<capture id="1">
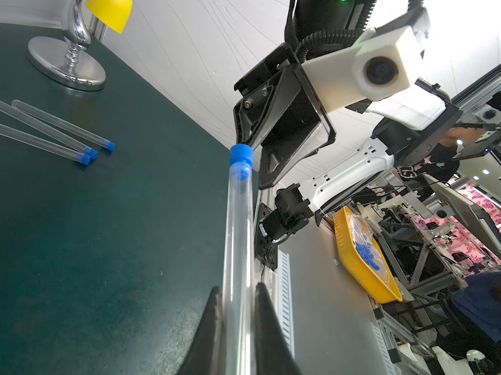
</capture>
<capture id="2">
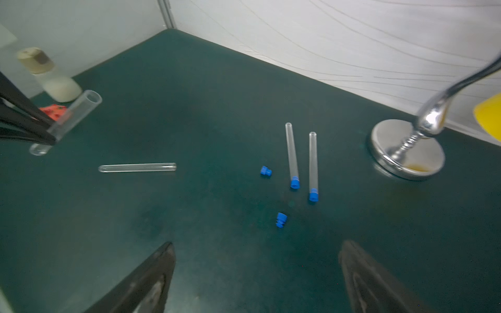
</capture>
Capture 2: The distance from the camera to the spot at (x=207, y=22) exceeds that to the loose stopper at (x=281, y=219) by 13.2 in.
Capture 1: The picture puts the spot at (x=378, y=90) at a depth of 6.5 in.
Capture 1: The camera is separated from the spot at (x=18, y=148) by 11.4 in.
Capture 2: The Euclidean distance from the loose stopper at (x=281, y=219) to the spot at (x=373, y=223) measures 6.6 in.
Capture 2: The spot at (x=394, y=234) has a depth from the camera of 12.2 in.
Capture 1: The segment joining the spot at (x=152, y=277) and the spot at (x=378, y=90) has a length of 13.9 in.
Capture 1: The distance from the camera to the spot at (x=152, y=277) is 12.5 in.
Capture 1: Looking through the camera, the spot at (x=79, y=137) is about 14.7 in away.
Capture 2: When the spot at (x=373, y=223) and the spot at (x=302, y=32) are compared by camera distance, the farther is the spot at (x=302, y=32).
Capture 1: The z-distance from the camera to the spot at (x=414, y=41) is 5.8 in.
